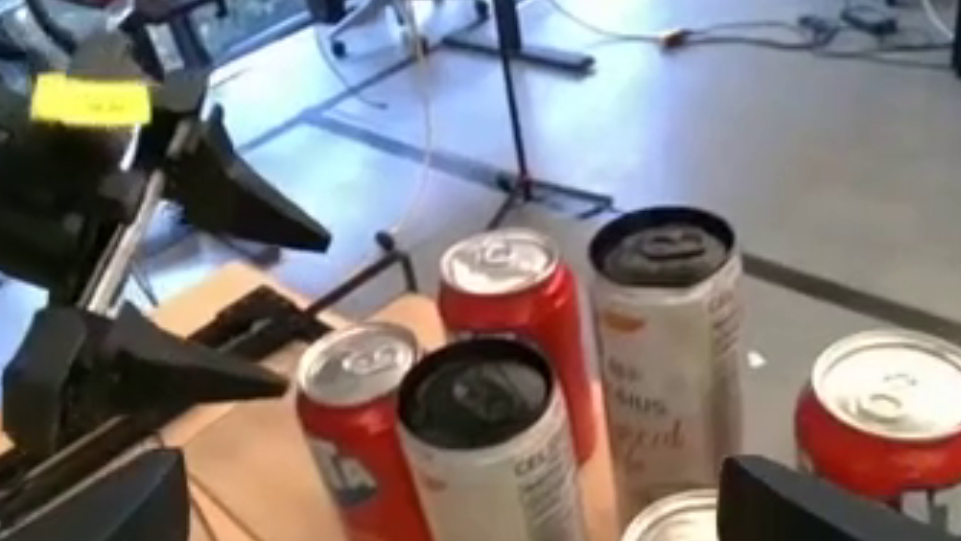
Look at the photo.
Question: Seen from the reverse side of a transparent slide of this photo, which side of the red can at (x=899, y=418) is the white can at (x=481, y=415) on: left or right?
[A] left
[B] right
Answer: B

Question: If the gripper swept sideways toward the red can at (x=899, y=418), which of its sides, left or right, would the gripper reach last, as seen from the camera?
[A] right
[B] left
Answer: A

